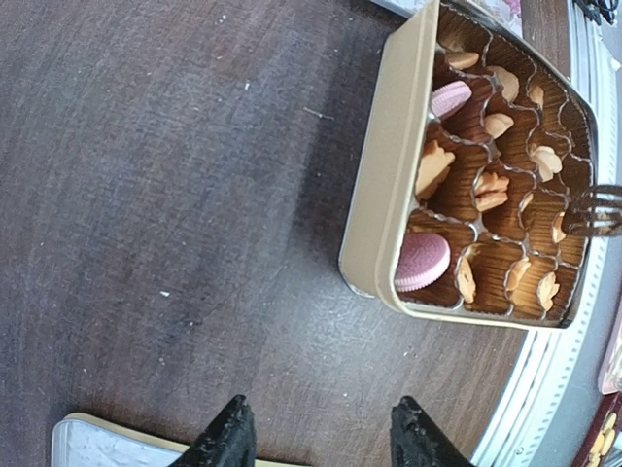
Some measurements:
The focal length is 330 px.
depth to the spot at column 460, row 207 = 16 centimeters
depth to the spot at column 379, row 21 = 18 centimeters
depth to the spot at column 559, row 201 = 18 centimeters
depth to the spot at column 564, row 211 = 18 centimeters
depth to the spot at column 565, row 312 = 20 centimeters
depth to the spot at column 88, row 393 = 15 centimeters
